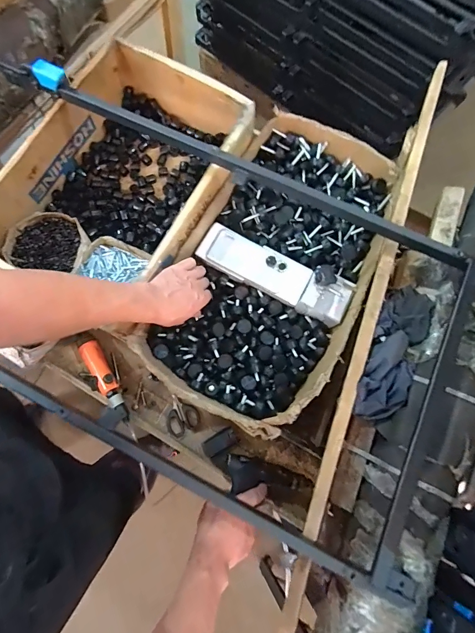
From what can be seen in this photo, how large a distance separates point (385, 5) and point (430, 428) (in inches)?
45.34

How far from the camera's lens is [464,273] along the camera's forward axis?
587 mm

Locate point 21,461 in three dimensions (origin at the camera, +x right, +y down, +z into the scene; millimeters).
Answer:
(-385, 250, 616)

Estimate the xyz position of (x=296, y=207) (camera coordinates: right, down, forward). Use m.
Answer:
(0.126, -0.250, 0.775)

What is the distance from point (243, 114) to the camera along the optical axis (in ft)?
2.105

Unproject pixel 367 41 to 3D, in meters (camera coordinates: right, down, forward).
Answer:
(0.405, -0.878, 1.065)

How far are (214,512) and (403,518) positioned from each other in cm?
27.4

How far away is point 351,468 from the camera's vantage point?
587 millimetres

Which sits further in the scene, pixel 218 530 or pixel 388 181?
pixel 388 181

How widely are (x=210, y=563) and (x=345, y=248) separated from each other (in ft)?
1.919

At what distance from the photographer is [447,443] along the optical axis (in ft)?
1.839

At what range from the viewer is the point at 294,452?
778 millimetres

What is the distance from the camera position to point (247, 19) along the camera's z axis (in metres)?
1.340

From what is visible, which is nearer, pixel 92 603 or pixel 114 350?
pixel 114 350

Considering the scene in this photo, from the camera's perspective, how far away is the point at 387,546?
0.492 meters

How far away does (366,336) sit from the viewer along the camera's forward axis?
59.9 cm

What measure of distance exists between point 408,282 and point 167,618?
61.3 cm

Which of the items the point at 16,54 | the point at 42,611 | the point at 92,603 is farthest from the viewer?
the point at 92,603

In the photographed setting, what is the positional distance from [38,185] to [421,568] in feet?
3.022

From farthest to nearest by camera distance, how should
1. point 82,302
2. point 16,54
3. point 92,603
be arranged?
point 92,603 > point 16,54 > point 82,302

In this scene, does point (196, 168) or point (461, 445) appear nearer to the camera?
point (461, 445)

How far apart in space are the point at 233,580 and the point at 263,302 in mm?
1466

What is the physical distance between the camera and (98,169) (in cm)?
78.3
